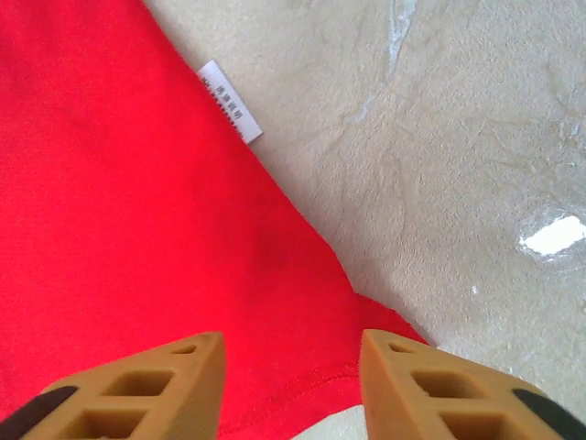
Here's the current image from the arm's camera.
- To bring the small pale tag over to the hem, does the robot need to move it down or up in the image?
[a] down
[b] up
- [a]
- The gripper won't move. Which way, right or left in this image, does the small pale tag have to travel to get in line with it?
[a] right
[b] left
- [a]
